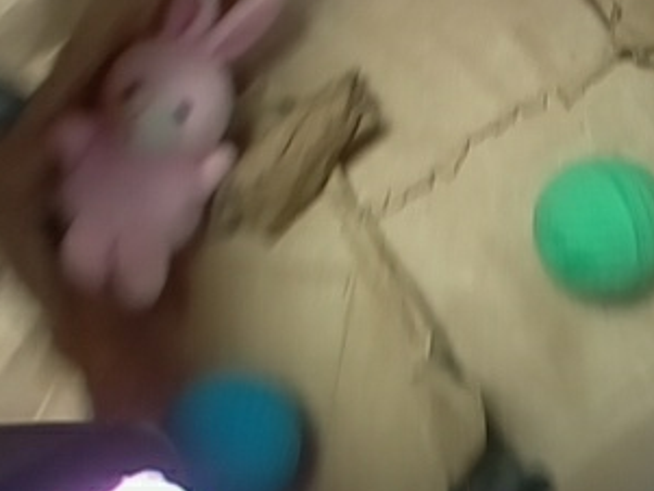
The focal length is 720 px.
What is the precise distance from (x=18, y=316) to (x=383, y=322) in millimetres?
111

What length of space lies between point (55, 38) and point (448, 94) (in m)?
0.123

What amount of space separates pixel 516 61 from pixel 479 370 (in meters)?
0.102

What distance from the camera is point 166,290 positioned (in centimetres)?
24.7

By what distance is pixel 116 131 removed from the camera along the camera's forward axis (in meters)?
0.223

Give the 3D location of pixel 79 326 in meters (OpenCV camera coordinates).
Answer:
(-0.072, 0.024, 0.220)

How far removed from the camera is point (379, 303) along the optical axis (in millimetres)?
234

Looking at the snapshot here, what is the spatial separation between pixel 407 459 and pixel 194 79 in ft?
0.438

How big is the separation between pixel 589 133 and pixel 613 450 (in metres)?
0.100

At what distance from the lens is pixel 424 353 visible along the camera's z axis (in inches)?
8.72

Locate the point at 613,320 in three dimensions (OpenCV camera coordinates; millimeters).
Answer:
(88, 24, 215)

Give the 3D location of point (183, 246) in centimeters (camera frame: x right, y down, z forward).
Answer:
(-4.9, 0.0, 25.1)

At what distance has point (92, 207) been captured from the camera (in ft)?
0.752

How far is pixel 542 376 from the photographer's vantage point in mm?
219

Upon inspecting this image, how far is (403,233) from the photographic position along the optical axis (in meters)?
0.236

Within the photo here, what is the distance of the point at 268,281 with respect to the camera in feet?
0.805

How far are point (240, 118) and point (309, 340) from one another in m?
0.078

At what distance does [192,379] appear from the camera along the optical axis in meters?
0.241
